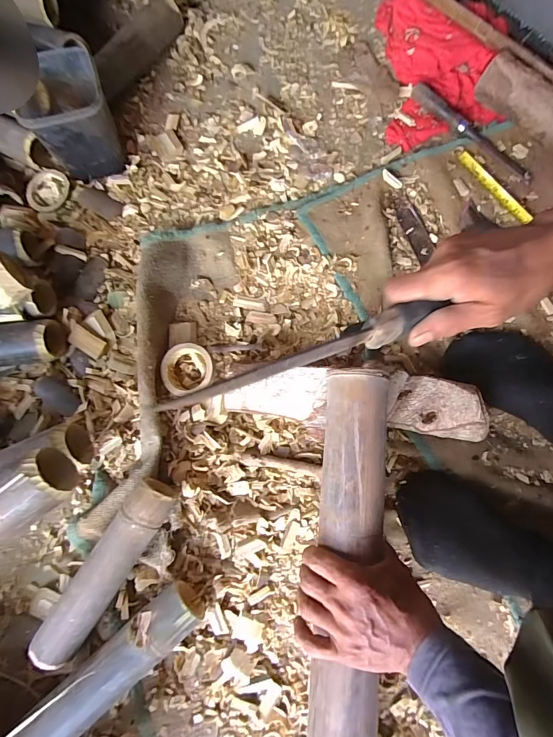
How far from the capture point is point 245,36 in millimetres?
704

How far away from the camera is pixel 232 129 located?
0.655 meters

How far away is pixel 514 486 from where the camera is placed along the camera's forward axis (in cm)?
44.8

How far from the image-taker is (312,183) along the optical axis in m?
0.610

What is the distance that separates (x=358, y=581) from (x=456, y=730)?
0.412ft

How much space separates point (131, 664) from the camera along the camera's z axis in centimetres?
41.5

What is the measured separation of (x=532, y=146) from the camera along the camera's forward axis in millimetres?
566

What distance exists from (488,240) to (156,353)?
41.4 cm

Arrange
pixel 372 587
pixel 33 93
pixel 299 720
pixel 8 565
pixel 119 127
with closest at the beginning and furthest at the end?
pixel 372 587
pixel 299 720
pixel 8 565
pixel 33 93
pixel 119 127

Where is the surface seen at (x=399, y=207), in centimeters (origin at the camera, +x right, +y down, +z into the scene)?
(19.8, -25.2, 57.8)

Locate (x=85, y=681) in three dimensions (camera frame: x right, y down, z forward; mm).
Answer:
(-201, 337, 409)

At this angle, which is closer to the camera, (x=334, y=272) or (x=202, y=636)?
(x=202, y=636)

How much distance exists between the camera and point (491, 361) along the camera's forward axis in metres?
0.477

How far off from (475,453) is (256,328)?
349 mm

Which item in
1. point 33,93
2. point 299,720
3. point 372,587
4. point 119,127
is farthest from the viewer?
point 119,127

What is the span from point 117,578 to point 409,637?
0.334 m

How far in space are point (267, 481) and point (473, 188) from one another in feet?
1.795

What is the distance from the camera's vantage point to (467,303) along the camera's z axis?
11.43 inches

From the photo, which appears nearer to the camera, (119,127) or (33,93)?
(33,93)

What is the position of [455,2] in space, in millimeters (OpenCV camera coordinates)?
(300, -601, 611)

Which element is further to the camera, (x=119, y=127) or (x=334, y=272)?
(x=119, y=127)

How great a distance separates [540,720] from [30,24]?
98.7cm

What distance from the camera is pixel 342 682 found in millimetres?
361
